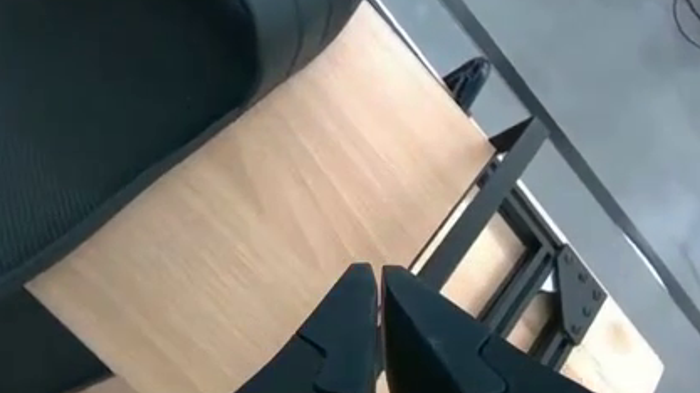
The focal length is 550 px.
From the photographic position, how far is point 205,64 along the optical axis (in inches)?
7.97

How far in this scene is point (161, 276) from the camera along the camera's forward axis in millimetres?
216

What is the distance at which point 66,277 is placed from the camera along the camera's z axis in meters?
0.201

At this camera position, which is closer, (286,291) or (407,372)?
(407,372)

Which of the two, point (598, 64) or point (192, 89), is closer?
point (192, 89)

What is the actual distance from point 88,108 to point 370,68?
138 millimetres

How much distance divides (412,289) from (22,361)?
0.274 meters

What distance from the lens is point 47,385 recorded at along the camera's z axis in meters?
0.287

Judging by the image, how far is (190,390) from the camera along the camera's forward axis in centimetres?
21.3

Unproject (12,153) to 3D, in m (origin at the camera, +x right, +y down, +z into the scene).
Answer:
(-0.110, -0.014, 0.176)

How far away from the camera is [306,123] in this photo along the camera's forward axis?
0.254 m

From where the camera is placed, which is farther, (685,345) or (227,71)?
(685,345)

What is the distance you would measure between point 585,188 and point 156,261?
5.798ft

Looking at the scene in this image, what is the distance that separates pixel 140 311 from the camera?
211 millimetres

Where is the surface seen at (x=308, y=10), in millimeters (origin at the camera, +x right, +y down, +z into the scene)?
(-16, -71, 210)

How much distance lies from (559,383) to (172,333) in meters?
0.182

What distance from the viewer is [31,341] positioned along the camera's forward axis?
28.7cm

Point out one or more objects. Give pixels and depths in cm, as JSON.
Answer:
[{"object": "top slide", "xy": [24, 113], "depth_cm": 18.0}]
